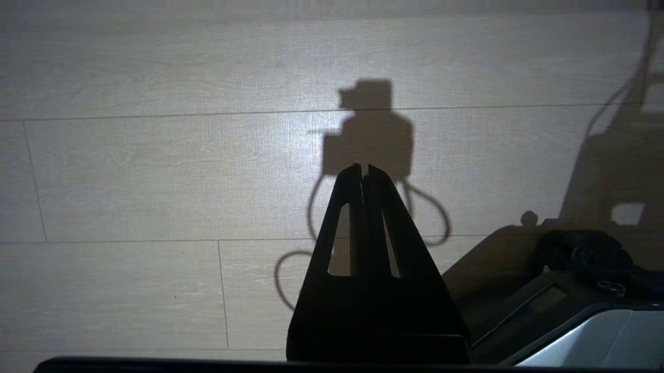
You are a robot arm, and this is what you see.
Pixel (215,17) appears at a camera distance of 47.8 cm.
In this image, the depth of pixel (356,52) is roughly 48.3 cm.
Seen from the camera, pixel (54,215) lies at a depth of 54.4 cm.
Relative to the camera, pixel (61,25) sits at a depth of 48.5 cm.
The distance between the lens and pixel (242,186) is 52.4 cm.
